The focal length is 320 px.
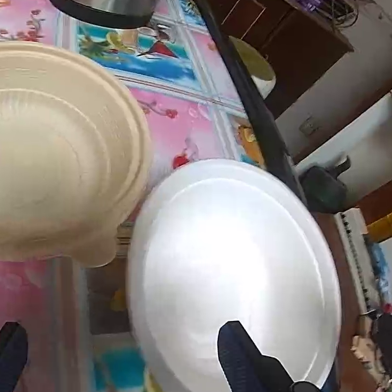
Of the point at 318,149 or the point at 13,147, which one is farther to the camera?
the point at 318,149

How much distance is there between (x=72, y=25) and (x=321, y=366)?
347 mm

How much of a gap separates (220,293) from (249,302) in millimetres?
25

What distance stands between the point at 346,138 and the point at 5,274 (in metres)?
1.228

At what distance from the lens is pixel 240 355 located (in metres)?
0.091

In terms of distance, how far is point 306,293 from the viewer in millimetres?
199

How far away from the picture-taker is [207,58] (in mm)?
351

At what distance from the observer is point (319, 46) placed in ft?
3.935

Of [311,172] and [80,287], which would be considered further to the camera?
[311,172]

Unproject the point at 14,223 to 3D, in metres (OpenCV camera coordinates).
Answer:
(-0.099, 0.013, 0.156)

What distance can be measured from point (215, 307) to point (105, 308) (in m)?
0.068

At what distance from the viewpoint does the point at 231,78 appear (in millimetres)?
355

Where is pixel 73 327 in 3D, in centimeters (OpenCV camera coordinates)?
(-6.2, 6.8, 14.7)

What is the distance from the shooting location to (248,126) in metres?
0.318

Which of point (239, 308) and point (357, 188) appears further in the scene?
point (357, 188)

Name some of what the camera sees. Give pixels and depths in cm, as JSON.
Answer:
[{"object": "white bowl", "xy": [234, 286], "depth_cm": 20.3}, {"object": "tan bowl", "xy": [18, 151], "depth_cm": 17.7}]

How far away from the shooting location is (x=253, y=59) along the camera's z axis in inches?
41.86

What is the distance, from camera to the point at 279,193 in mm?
200
